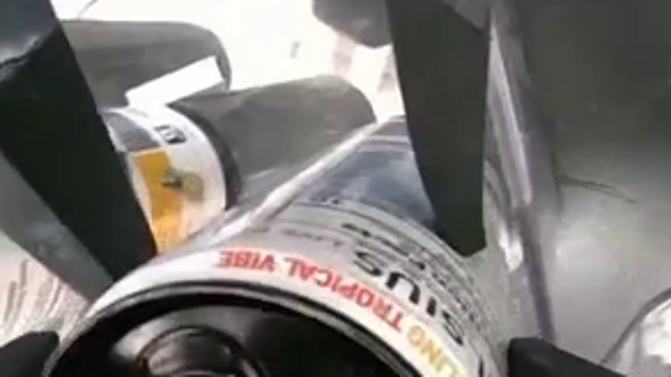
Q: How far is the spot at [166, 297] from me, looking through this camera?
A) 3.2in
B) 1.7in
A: A)
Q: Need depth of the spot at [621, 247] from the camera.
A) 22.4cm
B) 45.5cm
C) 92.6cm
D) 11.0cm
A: A)
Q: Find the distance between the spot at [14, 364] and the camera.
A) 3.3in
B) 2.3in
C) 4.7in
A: A)
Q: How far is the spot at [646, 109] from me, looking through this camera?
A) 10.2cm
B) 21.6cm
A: B)
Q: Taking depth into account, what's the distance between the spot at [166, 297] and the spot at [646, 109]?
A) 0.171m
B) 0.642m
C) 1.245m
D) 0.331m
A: A)
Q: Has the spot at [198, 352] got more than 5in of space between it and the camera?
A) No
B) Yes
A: A)
